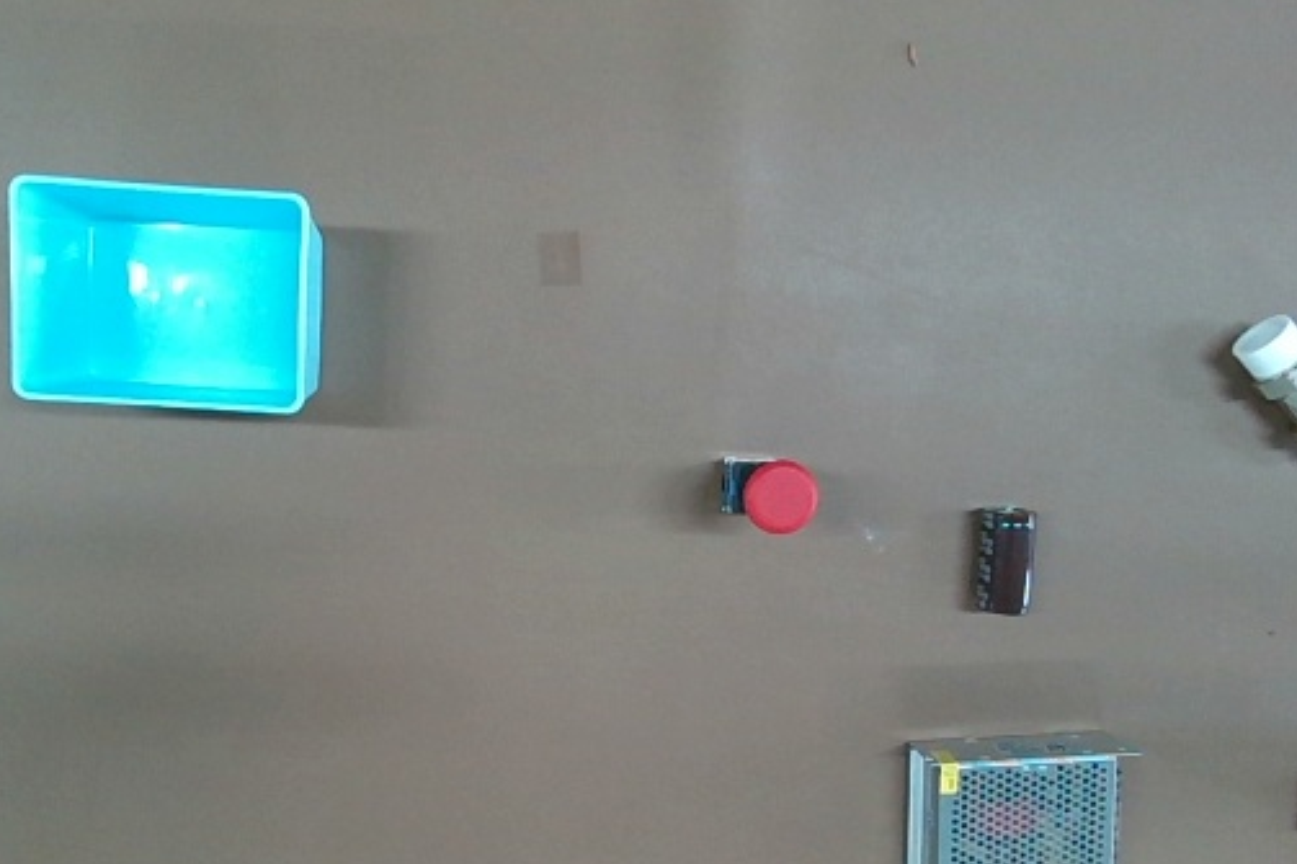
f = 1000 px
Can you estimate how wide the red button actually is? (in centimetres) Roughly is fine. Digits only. 4
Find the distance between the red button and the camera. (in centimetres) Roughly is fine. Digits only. 52
